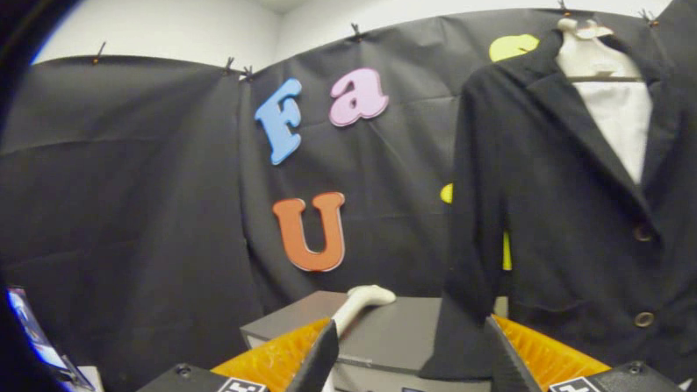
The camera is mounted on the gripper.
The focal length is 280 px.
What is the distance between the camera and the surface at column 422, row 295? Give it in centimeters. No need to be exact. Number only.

79

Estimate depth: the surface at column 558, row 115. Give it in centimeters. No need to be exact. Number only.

26

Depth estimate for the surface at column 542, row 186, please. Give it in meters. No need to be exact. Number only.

0.27

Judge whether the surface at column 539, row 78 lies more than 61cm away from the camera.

No

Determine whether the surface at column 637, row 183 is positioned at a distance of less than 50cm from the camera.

Yes

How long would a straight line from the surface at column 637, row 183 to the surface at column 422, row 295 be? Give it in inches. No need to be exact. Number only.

28

